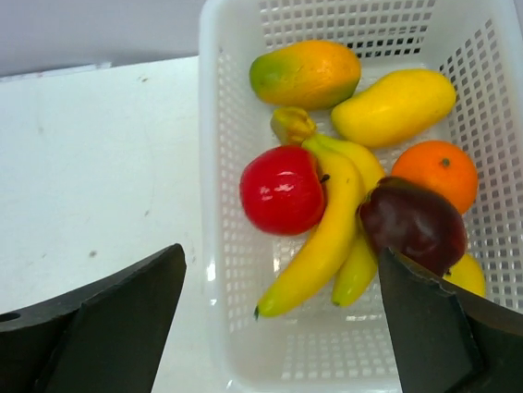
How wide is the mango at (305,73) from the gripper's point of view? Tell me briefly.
Best guess: 6.4 centimeters.
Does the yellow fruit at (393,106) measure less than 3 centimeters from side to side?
nope
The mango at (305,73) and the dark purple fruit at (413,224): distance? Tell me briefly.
Around 17.6 centimeters, point to point.
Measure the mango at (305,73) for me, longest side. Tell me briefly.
10.7 centimeters, roughly.
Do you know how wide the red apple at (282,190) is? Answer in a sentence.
My estimate is 6.9 centimeters.
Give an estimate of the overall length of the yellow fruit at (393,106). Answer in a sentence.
It's about 11.0 centimeters long.
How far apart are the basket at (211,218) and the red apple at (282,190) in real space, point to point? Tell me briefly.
~6.2 centimeters
